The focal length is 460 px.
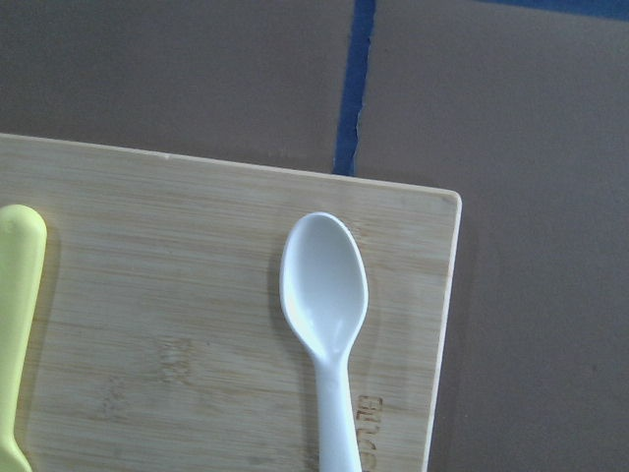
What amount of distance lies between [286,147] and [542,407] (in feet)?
0.518

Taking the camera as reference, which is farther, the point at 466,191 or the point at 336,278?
the point at 466,191

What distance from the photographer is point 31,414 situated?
184 millimetres

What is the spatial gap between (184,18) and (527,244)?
0.178 metres

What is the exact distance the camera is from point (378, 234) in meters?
0.182

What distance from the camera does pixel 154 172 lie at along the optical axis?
0.183 meters

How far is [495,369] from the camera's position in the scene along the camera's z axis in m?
0.197

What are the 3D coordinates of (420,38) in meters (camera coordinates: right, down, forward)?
(0.045, -0.086, 0.197)

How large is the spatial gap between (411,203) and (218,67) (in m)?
0.101

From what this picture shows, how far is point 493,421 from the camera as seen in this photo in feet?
0.648

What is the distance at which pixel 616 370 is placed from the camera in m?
0.197

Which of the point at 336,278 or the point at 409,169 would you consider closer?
the point at 336,278

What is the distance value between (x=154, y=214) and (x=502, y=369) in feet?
0.525

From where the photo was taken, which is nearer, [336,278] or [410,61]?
[336,278]

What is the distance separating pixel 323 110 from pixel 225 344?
0.349 ft

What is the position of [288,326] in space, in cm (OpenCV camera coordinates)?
(-1.1, 3.5, 18.3)

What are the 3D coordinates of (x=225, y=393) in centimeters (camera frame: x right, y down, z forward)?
(-3.6, 6.2, 18.3)

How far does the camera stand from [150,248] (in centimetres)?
18.3

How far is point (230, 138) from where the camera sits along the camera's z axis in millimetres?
198

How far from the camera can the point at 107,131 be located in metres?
0.199
